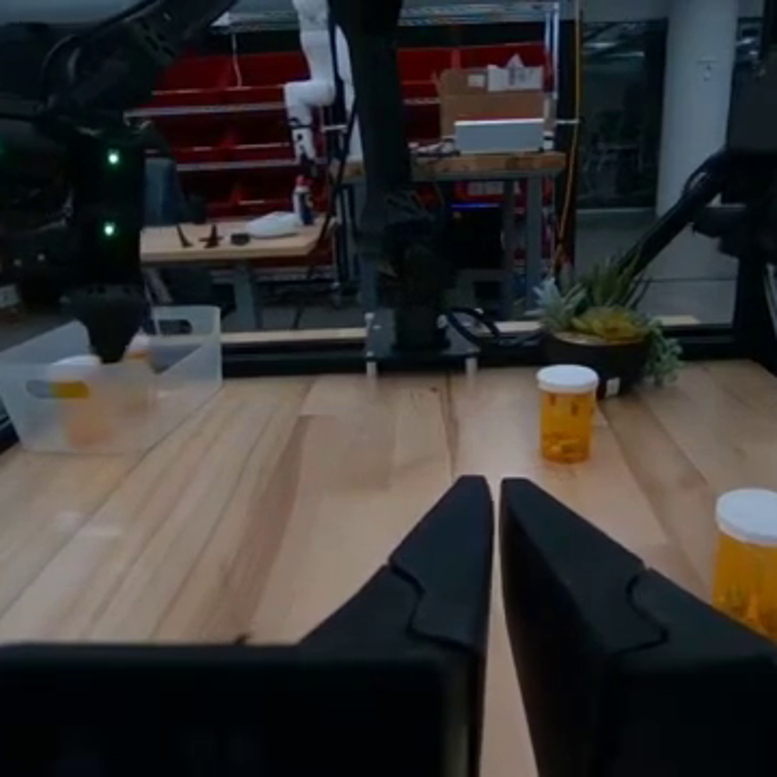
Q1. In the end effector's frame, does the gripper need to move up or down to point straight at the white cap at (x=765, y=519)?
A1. Down

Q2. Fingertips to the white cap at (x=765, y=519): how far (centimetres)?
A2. Around 27.3 cm

